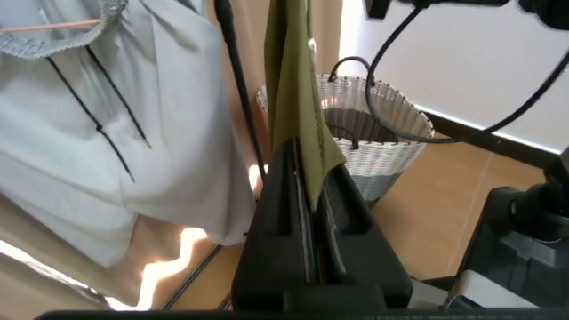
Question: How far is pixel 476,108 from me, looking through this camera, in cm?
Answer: 118.1 centimeters.

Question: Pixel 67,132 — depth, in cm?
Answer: 47.1 centimeters.

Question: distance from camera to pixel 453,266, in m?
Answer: 0.962 meters.

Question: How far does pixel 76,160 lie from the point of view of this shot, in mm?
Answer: 485 millimeters.

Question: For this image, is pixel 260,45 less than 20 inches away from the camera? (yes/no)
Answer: No.

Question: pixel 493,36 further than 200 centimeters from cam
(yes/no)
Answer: No.

